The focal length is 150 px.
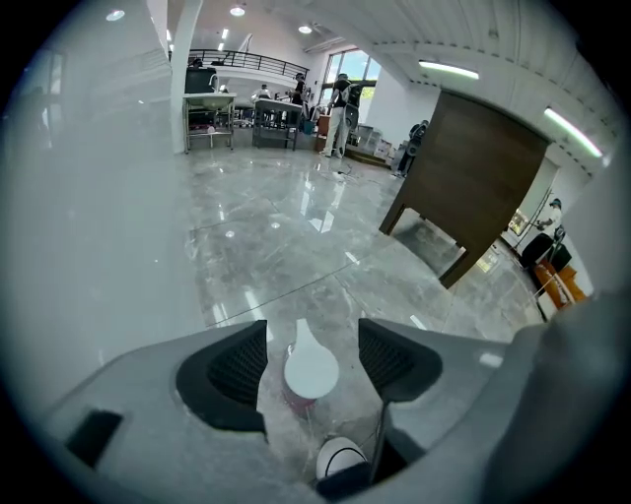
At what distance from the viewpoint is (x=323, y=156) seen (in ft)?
8.374

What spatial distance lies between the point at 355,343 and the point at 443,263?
765 millimetres

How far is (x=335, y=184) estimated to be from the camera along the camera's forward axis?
1.255 metres

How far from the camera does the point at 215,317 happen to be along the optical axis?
0.983ft

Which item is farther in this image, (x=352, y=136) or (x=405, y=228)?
(x=352, y=136)

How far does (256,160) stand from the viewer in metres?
1.410

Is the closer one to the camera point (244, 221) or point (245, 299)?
point (245, 299)

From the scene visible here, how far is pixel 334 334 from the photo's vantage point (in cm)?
34.1

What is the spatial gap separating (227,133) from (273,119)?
2.991ft

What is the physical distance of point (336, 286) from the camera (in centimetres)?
45.4

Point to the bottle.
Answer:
(311, 369)

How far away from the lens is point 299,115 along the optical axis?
1.956m

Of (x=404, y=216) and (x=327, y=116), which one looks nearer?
(x=404, y=216)

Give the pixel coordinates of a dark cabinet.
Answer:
(473, 177)

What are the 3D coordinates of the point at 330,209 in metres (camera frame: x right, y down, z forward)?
(0.088, -0.223, 0.854)

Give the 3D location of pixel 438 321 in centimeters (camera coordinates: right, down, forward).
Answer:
(44.6, 27.3, 41.5)

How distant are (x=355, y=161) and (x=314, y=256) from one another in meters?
3.148

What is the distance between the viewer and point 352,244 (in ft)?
2.093

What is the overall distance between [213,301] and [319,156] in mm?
2817
